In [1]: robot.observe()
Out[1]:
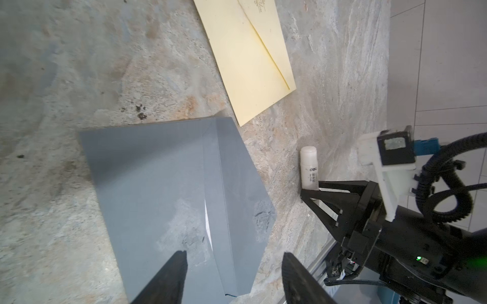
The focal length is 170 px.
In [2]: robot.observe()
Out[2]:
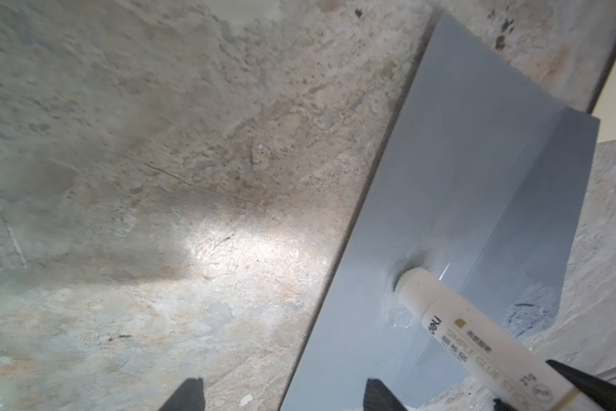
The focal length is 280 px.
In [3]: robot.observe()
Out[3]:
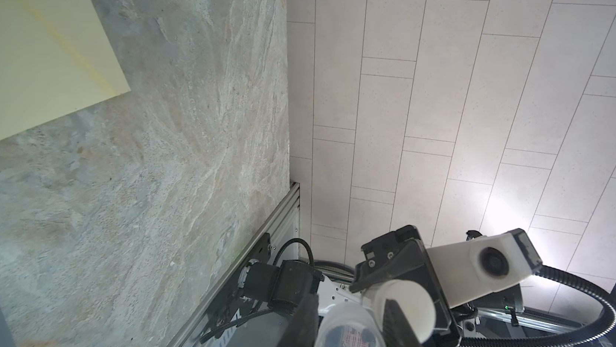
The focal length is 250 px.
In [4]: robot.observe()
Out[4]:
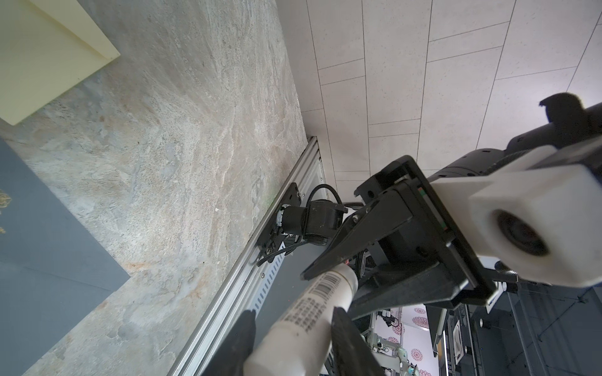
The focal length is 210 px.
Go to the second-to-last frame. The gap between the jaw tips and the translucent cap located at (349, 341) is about 1.7 centimeters.
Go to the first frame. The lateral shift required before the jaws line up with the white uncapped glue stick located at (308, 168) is 12.0 centimeters right.
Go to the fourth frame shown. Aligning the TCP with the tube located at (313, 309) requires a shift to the right.
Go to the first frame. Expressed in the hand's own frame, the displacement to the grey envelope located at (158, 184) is 6.9 centimeters left, 0.0 centimeters up and 7.1 centimeters forward.
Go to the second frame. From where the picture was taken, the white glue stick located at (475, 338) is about 13.0 centimeters away.
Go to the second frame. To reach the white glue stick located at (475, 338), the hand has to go right.
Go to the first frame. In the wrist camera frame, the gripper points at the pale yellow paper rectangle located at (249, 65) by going up.
